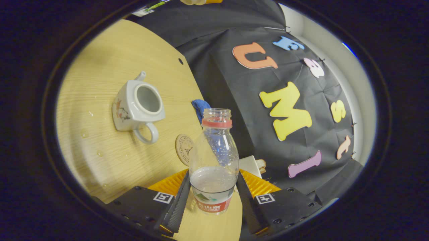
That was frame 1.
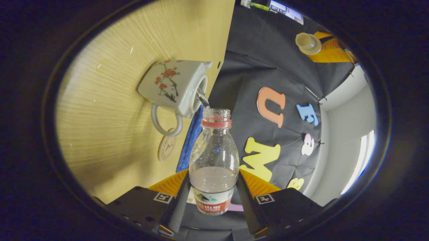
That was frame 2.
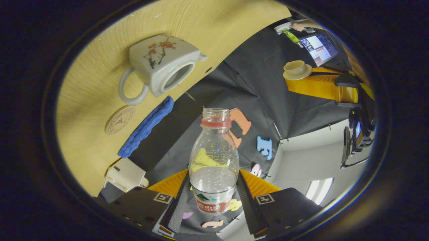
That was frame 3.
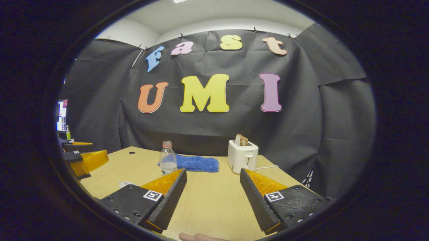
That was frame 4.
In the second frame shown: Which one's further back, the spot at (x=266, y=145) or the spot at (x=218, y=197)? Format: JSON {"result": "spot at (x=266, y=145)"}
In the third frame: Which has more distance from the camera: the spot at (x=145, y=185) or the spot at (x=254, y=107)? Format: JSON {"result": "spot at (x=254, y=107)"}
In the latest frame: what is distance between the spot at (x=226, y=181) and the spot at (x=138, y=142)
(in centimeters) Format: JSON {"result_cm": 100}
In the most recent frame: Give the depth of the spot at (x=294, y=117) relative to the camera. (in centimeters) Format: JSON {"result_cm": 59}
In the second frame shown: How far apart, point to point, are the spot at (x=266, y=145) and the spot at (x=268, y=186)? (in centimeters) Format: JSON {"result_cm": 74}
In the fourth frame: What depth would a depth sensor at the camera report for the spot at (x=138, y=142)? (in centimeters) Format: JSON {"result_cm": 92}
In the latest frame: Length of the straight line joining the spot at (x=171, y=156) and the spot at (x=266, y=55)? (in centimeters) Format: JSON {"result_cm": 94}
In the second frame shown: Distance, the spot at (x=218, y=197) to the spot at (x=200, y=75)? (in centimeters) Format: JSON {"result_cm": 16}
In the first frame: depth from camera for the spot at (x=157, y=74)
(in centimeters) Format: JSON {"result_cm": 29}
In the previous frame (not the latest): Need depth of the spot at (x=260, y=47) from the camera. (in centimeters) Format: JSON {"result_cm": 64}
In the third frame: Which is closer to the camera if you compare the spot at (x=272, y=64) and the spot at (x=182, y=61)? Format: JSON {"result": "spot at (x=182, y=61)"}
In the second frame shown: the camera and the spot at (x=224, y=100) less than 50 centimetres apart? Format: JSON {"result": false}
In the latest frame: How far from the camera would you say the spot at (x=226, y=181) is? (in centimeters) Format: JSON {"result_cm": 43}
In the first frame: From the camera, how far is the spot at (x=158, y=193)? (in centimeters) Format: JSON {"result_cm": 6}
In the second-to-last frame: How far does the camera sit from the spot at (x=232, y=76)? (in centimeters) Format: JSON {"result_cm": 110}
